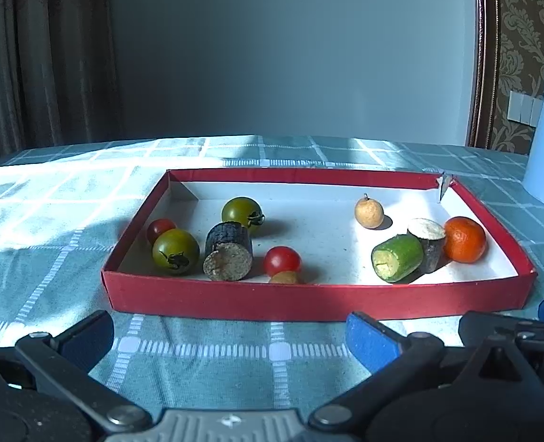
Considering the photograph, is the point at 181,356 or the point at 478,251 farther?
the point at 478,251

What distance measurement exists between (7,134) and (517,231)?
1038 millimetres

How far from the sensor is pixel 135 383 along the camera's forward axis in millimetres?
168

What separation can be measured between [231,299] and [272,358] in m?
0.043

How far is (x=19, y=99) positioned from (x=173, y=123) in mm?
559

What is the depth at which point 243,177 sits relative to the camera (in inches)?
14.44

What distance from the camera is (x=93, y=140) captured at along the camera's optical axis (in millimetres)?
1117

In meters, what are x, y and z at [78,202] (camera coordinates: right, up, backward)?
(-0.219, 0.023, -0.361)

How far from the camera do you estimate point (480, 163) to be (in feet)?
1.865

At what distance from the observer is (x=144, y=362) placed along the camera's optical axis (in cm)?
18.1

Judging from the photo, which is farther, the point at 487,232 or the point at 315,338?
the point at 487,232

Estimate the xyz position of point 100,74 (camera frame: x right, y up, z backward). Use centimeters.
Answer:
(-60.9, 54.3, -109.8)

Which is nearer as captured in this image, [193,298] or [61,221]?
[193,298]

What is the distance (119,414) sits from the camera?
57 millimetres

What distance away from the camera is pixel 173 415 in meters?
0.058

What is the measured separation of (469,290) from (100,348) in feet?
0.697

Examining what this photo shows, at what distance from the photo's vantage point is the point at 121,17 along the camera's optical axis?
1.044 m

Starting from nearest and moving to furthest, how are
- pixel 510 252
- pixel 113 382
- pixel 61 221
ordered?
1. pixel 113 382
2. pixel 510 252
3. pixel 61 221

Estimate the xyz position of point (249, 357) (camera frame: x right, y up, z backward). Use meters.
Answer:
(-0.012, -0.078, -0.192)

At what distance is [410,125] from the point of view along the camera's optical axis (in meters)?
1.045

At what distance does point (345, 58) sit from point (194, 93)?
1.699 ft

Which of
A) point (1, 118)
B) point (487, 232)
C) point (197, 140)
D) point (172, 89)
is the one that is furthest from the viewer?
point (172, 89)

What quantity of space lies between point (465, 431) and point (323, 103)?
3.664 ft
